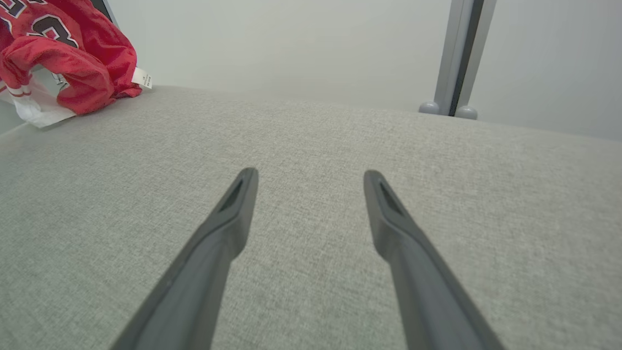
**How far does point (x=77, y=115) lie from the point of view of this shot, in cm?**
Approximately 37.4 cm

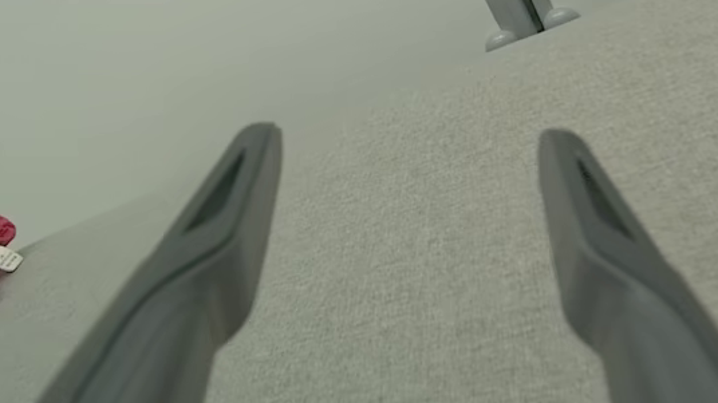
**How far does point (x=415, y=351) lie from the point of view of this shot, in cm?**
Approximately 25.5 cm

